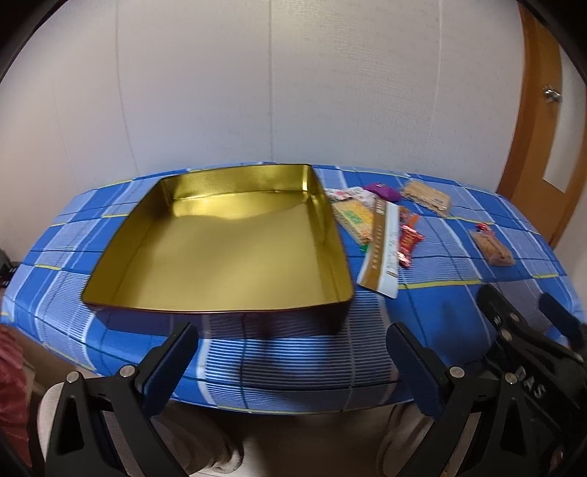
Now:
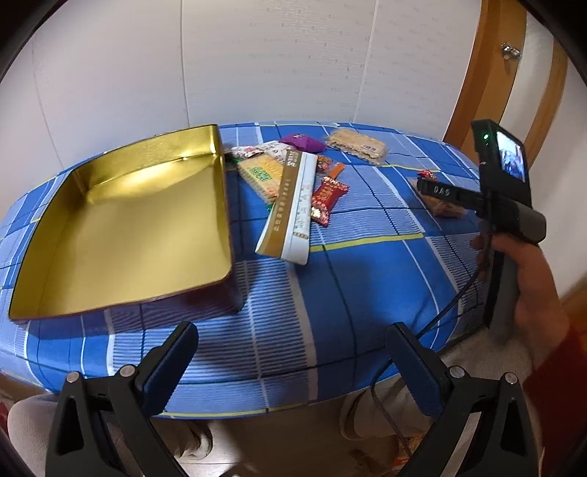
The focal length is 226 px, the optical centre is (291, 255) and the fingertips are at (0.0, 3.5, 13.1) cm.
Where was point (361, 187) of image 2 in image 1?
[432, 236]
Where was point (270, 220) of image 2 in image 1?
[368, 259]
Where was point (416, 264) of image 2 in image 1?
[476, 306]
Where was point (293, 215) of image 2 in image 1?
[385, 257]
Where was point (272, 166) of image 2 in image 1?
[362, 211]
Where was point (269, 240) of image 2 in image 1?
[369, 275]
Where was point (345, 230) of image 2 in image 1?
[422, 273]
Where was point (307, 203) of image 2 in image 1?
[395, 247]
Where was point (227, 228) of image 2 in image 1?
[343, 261]
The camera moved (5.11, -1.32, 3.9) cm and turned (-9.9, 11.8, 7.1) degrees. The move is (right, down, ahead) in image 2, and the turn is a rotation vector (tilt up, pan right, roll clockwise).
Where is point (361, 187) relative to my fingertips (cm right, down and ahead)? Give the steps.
Same point in image 1: (432, 236)
Lens distortion: too large to triangulate
Depth ≈ 29.1 cm
Right of the camera ≈ 9.7 cm
Down from the camera ≈ -9.4 cm
From the fingertips = (right, down, depth) - fingertips = (9.7, -9.4, 29.1) - (0.0, 3.5, 13.1) = (9.7, -12.9, 16.0) cm
If I closed now, would that point be between the fingertips? no
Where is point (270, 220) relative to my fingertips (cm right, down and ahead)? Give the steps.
Same point in image 1: (368, 259)
Lens distortion: too large to triangulate
Depth ≈ 20.5 cm
Right of the camera = (x - centre x) · depth / focal length = (270 - 291) · 20.5 / 226 = -1.9 cm
Down from the camera = (y - centre y) · depth / focal length = (220 - 255) · 20.5 / 226 = -3.2 cm
From the fingertips = (right, down, depth) - fingertips = (-1.9, -3.2, 20.5) - (0.0, 3.5, 13.1) = (-1.9, -6.7, 7.4) cm
If I closed now, would that point be between the fingertips? no
